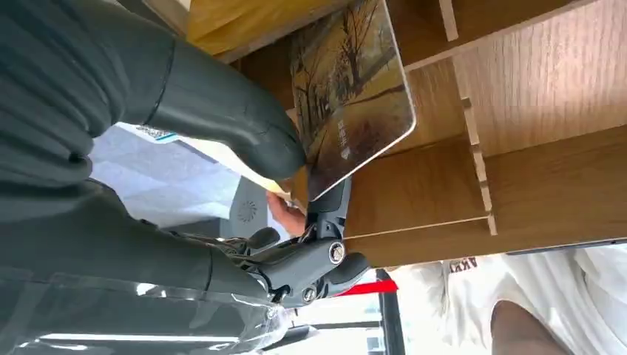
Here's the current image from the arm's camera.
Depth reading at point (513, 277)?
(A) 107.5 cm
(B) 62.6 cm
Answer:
(B) 62.6 cm
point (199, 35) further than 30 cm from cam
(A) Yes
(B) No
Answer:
(B) No
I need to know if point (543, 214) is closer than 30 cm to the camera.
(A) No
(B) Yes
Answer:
(B) Yes
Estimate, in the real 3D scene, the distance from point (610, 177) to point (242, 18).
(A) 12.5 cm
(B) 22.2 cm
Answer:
(B) 22.2 cm
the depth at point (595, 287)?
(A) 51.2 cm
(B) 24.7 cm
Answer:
(A) 51.2 cm
